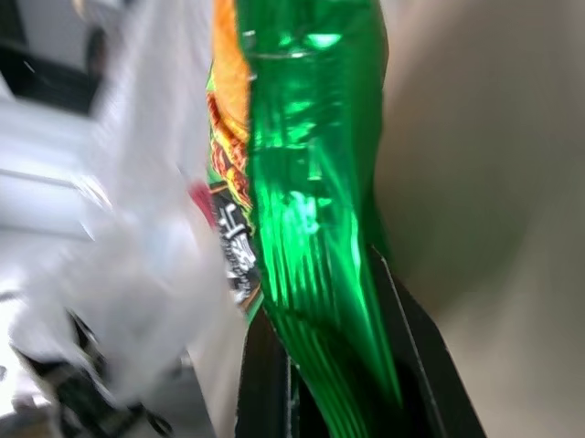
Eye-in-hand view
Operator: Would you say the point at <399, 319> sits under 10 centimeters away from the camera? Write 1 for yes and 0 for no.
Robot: 1
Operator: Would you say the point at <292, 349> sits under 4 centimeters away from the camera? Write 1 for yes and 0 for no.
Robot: 0
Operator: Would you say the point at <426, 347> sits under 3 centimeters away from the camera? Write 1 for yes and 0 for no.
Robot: 0
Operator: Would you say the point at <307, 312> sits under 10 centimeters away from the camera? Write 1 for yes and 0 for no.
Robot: 1
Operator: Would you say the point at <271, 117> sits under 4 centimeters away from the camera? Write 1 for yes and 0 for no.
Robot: 0
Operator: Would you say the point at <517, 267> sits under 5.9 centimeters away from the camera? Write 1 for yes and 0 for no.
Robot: 0
